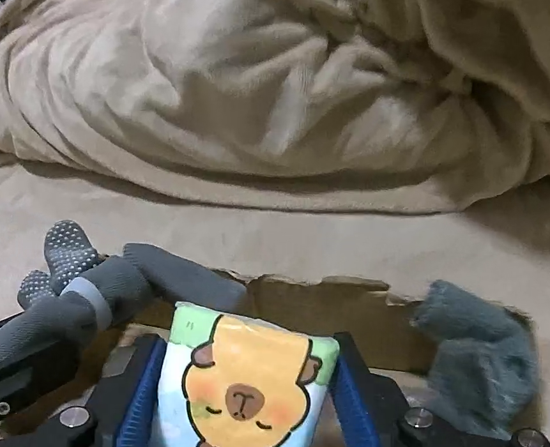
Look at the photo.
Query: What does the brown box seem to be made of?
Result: It seems to be made of cardboard.
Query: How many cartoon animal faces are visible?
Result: One
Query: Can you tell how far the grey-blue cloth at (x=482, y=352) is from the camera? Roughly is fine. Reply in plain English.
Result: It's about 12 cm away.
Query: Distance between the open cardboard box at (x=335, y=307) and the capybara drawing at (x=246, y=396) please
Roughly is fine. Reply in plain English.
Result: It's about 11 cm.
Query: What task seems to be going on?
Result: The gripper seems to be putting an item into a box or taking it out.
